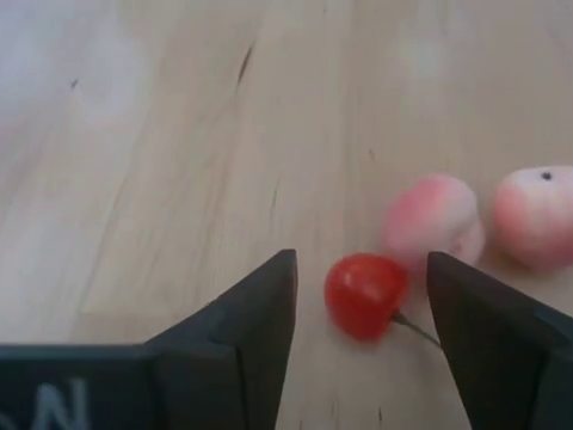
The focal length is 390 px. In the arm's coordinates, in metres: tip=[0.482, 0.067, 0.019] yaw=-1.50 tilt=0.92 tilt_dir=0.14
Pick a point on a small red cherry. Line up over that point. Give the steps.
Small red cherry: pixel (364, 294)
Spot straight below the gripper: (360, 285)
Offset right in the picture ≈ 0.001 m
Offset up in the picture ≈ -0.003 m
Picture right, in the arm's axes = (cos(yaw), sin(yaw)) = (cos(-1.50), sin(-1.50)) = (0.071, -0.997)
Picture up, in the arm's axes = (-sin(yaw), cos(yaw)) = (0.997, 0.071)
Move = offset right × picture right + offset up × picture up = 0.001 × (0.071, -0.997) + (-0.003) × (0.997, 0.071) = (-0.003, -0.001) m
Goal = tip + move = (0.482, 0.067) + (-0.003, -0.001) = (0.479, 0.066) m
Distance to move = √((-0.003)² + (-0.001)²) = 0.003 m
Lined up before moving (within 0.02 m)? 0.003 < 0.02, so yes
